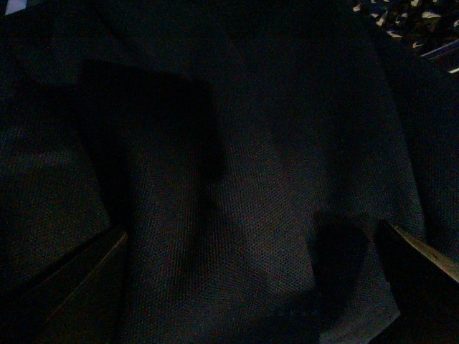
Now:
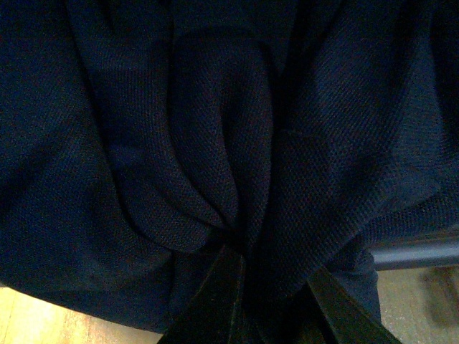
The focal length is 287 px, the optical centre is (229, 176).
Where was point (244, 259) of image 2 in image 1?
on the gripper
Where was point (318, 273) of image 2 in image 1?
on the gripper
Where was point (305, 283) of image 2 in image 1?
on the gripper
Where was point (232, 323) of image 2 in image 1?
on the gripper
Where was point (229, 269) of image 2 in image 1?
on the gripper
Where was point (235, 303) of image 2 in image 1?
on the gripper
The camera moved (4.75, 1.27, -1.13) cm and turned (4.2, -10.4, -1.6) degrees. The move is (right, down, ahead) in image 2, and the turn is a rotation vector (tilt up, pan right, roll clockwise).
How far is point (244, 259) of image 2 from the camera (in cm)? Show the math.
In image 1: it moves with the camera, so can't triangulate
Depth ≈ 7.5 cm
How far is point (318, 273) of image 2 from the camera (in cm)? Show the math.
In image 1: it moves with the camera, so can't triangulate
Depth ≈ 6.8 cm
